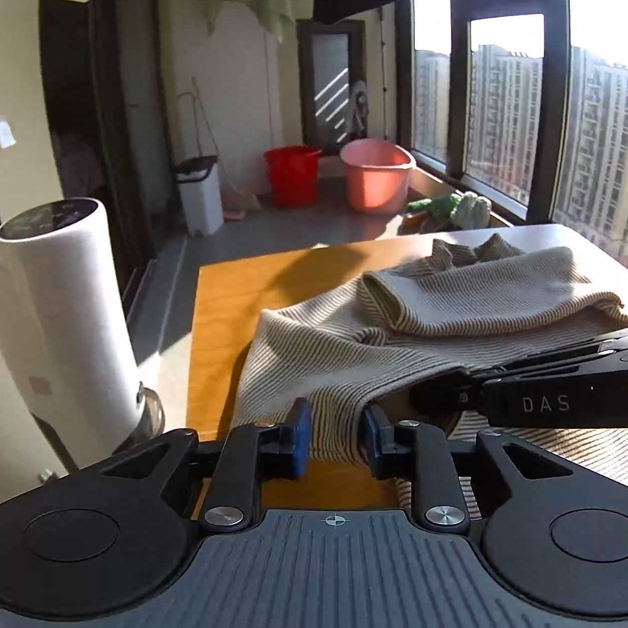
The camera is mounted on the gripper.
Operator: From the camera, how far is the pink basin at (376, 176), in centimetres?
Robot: 186
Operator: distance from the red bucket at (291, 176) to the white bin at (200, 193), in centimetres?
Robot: 55
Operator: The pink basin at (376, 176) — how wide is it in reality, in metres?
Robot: 0.36
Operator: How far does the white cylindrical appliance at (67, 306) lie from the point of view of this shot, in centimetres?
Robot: 25
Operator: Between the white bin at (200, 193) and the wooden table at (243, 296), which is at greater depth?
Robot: white bin
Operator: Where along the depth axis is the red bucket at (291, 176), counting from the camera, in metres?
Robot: 2.01
